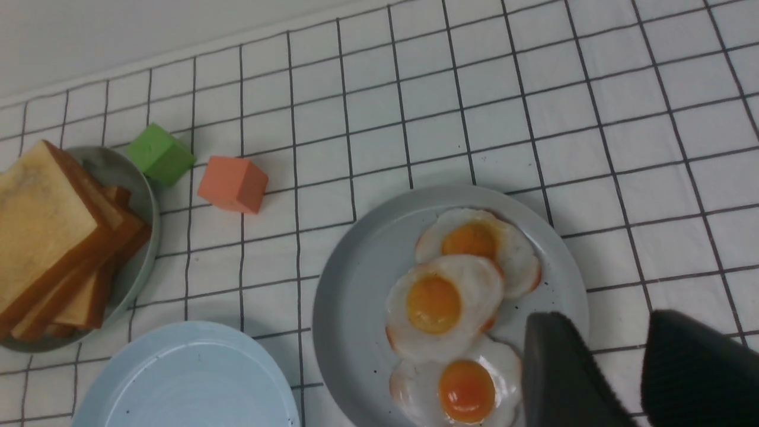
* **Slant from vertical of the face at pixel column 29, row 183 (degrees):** 87 degrees
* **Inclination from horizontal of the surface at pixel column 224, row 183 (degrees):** 1 degree
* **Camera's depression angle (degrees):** 64 degrees
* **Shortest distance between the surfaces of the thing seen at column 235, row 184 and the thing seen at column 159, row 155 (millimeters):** 40 millimeters
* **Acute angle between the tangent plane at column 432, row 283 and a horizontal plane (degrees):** 15 degrees
